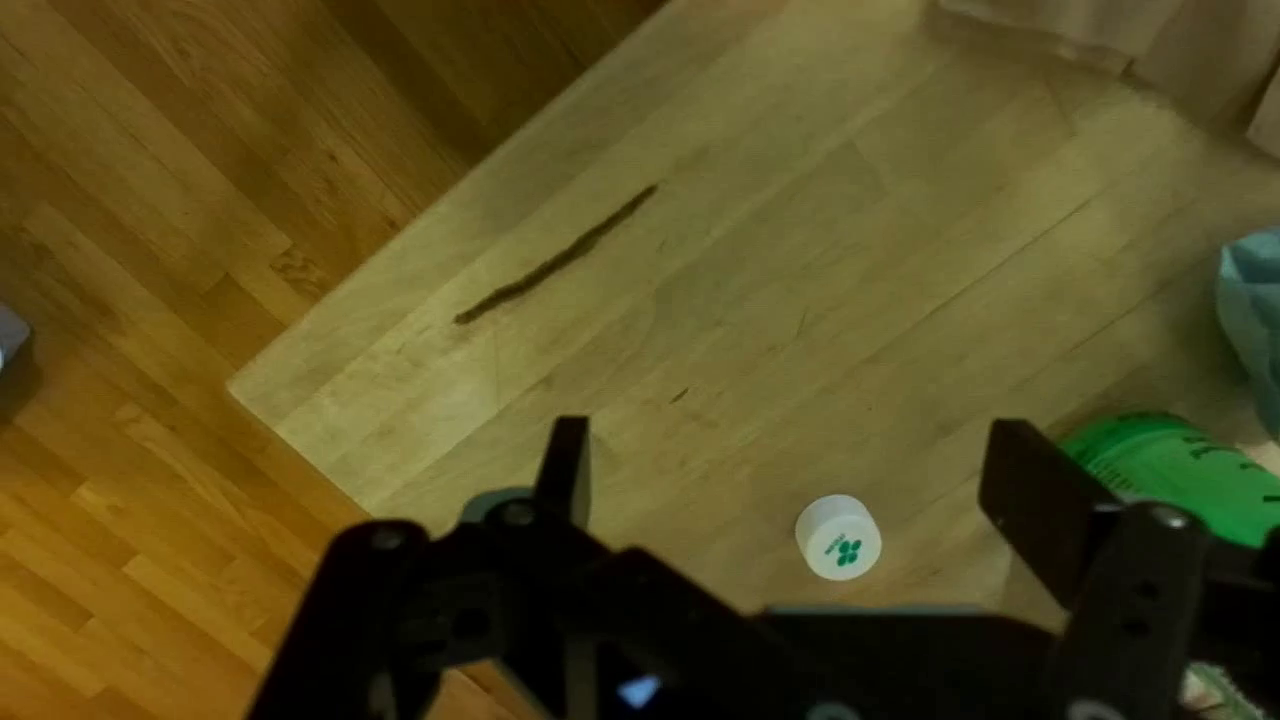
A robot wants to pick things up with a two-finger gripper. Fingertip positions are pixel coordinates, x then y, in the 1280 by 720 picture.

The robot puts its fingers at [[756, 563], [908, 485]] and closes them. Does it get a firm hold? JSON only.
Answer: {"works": true}

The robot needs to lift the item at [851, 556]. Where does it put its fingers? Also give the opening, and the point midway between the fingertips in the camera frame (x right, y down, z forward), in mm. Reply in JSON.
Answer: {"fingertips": [[774, 558], [894, 501]], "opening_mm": 52, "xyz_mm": [74, 66, 288]}

